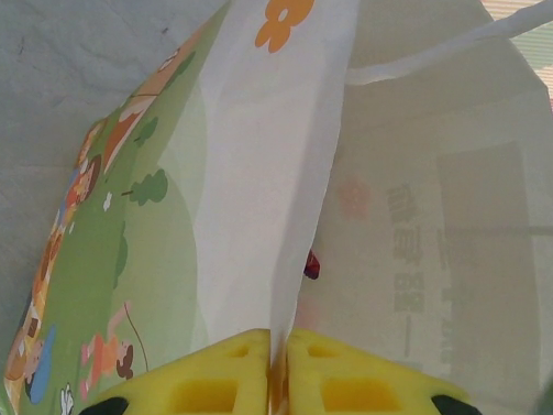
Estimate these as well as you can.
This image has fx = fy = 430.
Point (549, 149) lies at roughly 201 mm from the camera.
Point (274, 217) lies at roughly 109 mm from the camera.
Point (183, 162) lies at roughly 151 mm from the camera.
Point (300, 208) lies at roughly 104 mm from the camera.
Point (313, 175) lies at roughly 104 mm from the camera.
